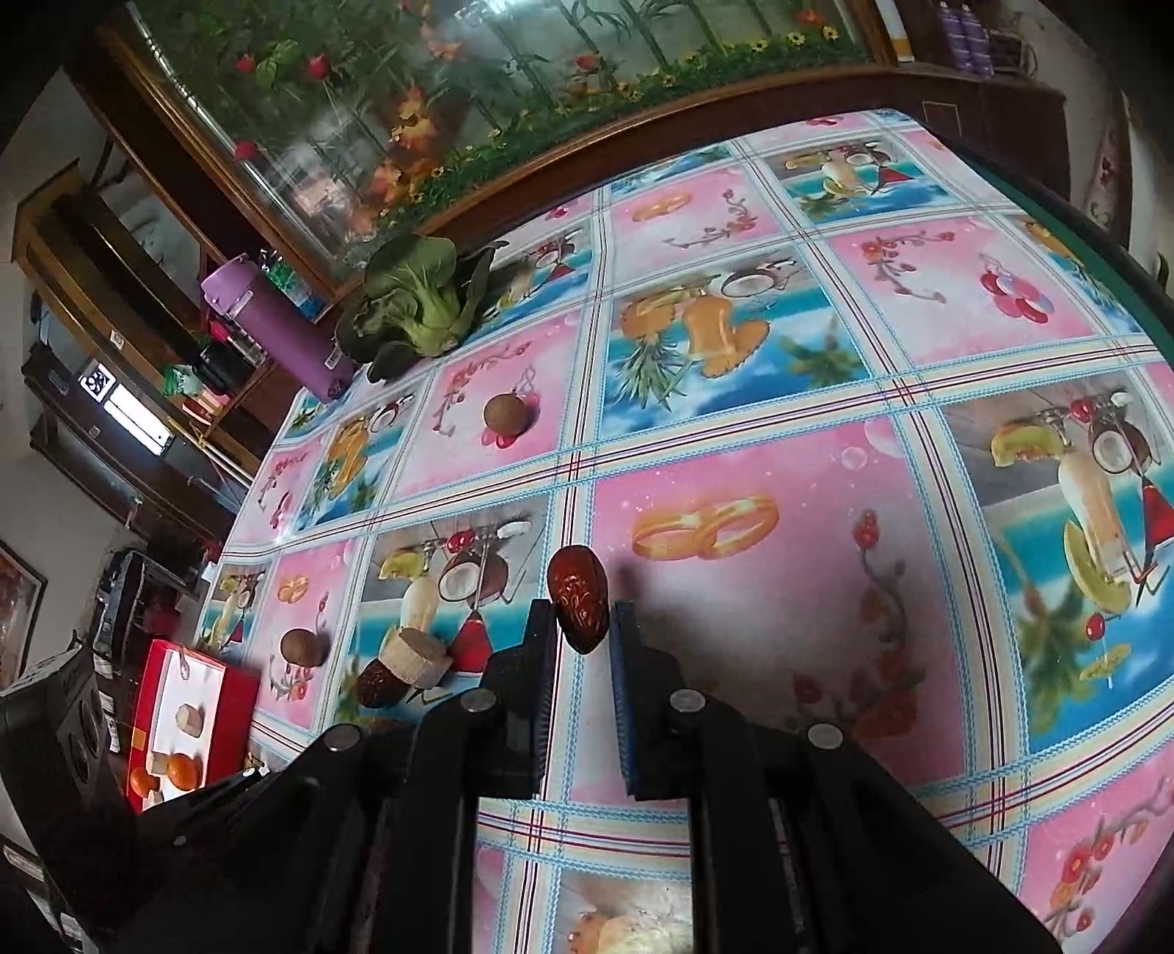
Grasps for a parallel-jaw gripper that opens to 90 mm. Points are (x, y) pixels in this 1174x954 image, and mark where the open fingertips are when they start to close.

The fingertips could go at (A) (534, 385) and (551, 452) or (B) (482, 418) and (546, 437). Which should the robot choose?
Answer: B

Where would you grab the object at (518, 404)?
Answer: [[479, 443], [550, 405]]

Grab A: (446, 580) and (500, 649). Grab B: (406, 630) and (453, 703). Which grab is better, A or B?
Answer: B

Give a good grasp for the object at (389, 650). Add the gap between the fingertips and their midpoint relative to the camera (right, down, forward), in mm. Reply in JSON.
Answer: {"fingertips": [[419, 723], [442, 605]], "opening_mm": 53, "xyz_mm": [-63, 70, 173]}

